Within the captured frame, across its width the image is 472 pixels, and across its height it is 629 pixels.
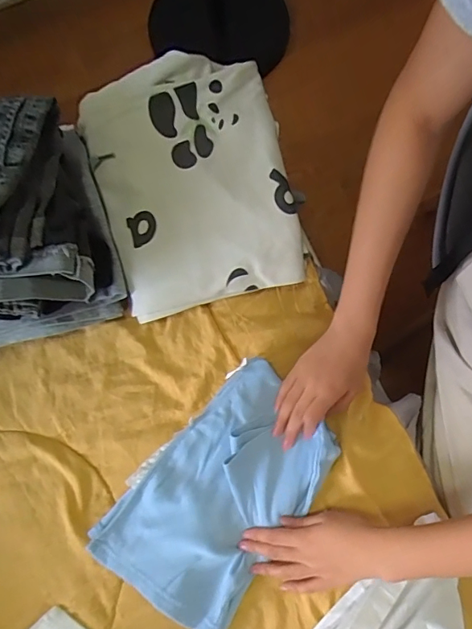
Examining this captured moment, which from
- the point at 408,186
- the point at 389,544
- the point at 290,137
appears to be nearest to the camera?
the point at 389,544

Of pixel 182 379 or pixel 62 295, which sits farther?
pixel 182 379

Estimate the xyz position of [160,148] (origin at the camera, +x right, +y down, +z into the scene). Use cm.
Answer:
(-7.9, -17.6, 52.0)

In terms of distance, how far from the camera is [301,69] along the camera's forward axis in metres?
1.143

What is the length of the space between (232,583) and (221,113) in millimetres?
514

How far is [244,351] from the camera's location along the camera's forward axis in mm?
541

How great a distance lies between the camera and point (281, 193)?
0.515m

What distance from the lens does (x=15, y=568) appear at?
0.492 m

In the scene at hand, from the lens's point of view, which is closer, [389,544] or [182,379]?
[389,544]

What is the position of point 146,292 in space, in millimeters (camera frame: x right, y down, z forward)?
(-100, -22, 535)

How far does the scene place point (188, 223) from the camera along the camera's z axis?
1.714 feet

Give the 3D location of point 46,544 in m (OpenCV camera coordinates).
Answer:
(-0.211, 0.260, 0.497)

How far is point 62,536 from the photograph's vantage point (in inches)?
19.60

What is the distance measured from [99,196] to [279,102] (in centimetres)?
71.9

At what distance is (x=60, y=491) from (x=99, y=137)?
1.299 ft

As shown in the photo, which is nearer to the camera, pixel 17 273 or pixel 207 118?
pixel 17 273

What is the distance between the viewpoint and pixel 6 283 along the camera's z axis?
44.7 centimetres

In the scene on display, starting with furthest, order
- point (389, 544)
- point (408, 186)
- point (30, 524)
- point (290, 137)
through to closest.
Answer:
point (290, 137), point (30, 524), point (408, 186), point (389, 544)

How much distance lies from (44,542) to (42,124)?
433mm

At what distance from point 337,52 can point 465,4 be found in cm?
98.6

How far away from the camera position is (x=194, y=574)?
0.470 meters

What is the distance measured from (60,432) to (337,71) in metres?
1.042

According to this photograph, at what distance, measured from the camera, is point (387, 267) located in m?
0.473
